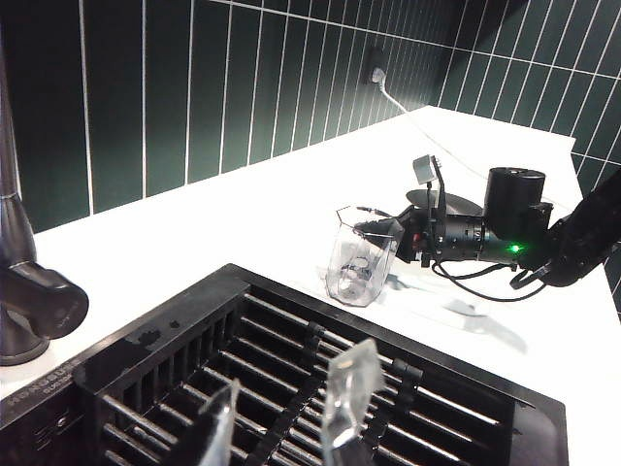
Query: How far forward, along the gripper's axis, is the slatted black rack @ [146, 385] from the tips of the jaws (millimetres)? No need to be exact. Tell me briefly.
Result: Close to 217 mm.
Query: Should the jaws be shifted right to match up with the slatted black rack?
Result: No
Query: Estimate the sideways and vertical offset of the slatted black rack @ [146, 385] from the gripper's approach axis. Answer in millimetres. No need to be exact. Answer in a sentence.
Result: Move 149 mm to the left and 234 mm down.
